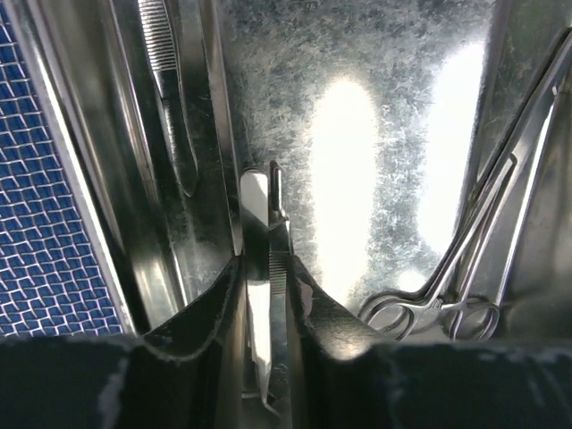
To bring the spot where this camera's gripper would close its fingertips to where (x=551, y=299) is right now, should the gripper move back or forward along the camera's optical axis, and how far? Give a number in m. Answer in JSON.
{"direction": "forward", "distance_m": 0.022}

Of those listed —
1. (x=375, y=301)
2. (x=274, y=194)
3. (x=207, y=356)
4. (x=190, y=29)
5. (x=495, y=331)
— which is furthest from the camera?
(x=495, y=331)

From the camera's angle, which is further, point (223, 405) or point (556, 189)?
point (556, 189)

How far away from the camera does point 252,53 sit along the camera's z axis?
0.403 feet

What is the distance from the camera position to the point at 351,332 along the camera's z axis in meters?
0.077

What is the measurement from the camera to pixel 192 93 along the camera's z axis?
0.125m

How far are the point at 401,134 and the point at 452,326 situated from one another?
11.1 centimetres

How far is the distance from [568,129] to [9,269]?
0.223m

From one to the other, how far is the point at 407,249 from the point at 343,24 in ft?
0.311

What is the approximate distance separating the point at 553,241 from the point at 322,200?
101 mm

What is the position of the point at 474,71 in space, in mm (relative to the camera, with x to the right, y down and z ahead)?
(66, -50, 138)

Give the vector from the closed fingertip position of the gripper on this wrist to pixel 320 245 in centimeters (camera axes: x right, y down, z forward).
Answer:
(2.2, -0.6, 1.2)

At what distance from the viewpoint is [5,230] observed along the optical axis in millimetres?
136

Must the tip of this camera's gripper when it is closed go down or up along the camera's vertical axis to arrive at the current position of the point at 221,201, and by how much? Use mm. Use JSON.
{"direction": "up", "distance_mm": 24}

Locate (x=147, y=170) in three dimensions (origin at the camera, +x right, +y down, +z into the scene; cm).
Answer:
(-4.9, -1.6, 13.4)

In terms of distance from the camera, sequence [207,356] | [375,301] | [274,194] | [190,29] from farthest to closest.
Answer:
[375,301]
[274,194]
[190,29]
[207,356]

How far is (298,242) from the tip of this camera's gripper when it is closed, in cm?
1.8

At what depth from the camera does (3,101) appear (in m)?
0.116

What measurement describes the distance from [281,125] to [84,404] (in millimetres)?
116

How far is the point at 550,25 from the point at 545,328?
128mm

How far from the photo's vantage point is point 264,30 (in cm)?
12.0

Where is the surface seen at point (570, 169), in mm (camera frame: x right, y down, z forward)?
(111, -18, 154)

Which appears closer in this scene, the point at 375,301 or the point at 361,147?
the point at 361,147

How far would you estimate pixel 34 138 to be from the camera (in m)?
0.122

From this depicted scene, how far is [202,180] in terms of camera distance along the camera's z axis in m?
0.140

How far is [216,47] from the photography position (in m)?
0.120
